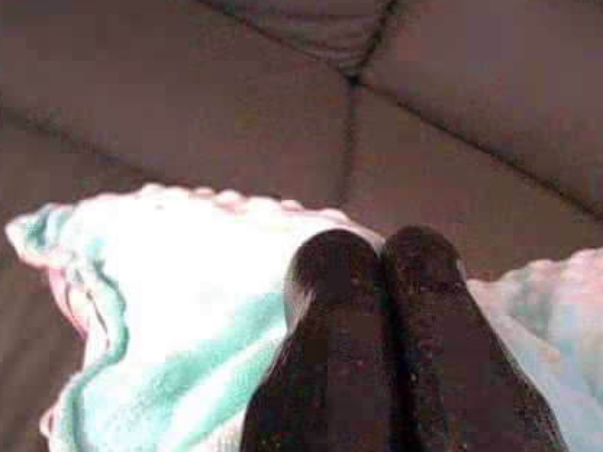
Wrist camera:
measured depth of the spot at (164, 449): 13 centimetres.
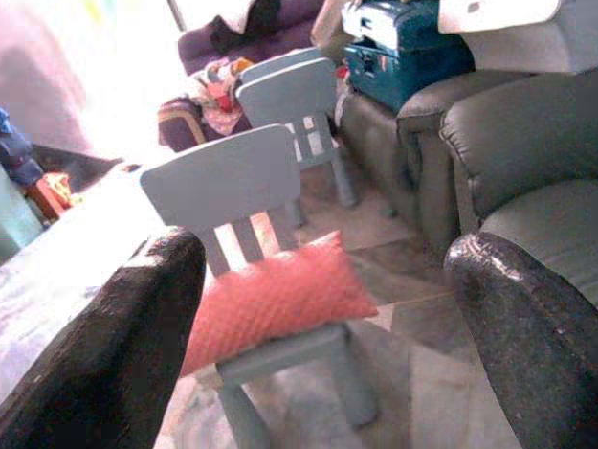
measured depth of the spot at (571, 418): 6 centimetres.
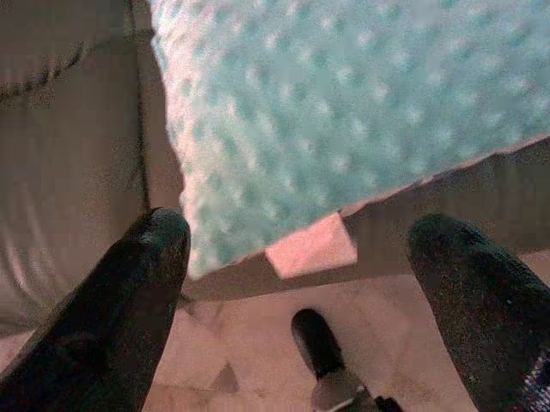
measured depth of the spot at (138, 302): 7 centimetres.
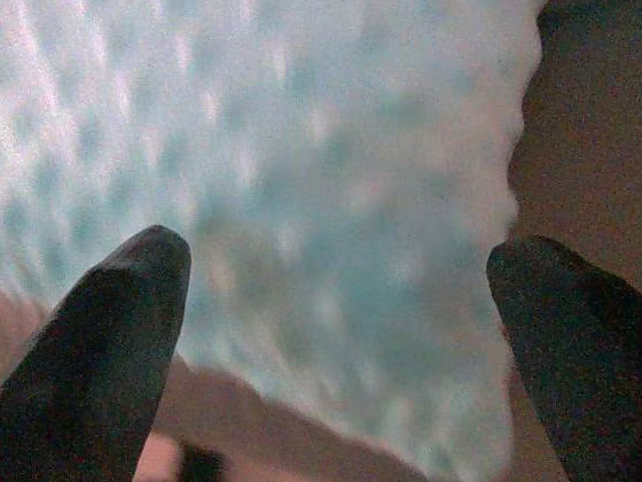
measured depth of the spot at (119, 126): 11 centimetres.
